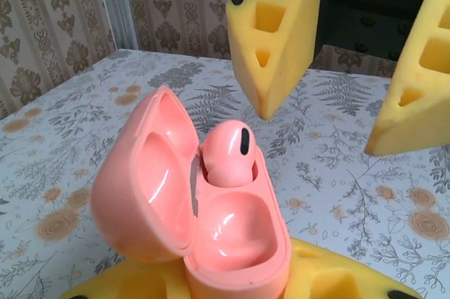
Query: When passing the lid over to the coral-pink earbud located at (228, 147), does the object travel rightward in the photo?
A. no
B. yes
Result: B
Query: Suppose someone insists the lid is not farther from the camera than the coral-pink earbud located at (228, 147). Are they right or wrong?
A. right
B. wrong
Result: A
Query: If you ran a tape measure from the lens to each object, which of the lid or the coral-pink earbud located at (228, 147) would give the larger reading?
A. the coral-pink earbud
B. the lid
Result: A
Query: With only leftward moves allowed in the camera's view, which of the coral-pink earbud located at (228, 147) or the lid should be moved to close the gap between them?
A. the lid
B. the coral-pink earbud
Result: B
